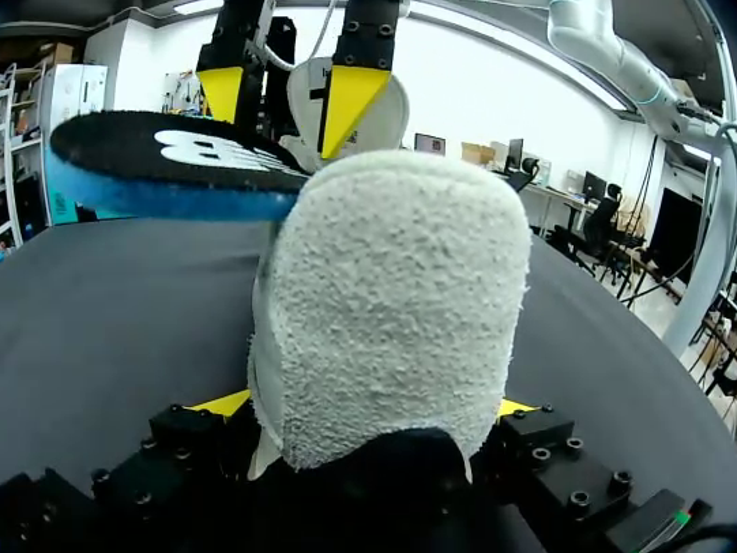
please estimate depth for the point at (514, 165)
Use a full sentence.
Looking through the camera, the point at (514, 165) is about 2.79 metres away.
Distance of the point at (571, 177) from the lens? Use a full sentence.
Along the camera's viewing axis, the point at (571, 177) is 3.35 metres out.
If I'm looking through this camera, how far away is the point at (458, 78)? Use a full sentence.
In this image, the depth of the point at (458, 78) is roughly 2.64 metres.
Determine whether the point at (467, 394) is positioned farther from the camera than the point at (594, 254). (yes/no)
no
depth from camera for the point at (537, 139)
Use a full sentence.
Seen from the camera, the point at (537, 139) lies at a depth of 3.06 metres.
Distance of the point at (551, 127) from camera < 4.5 metres? (yes/no)
yes
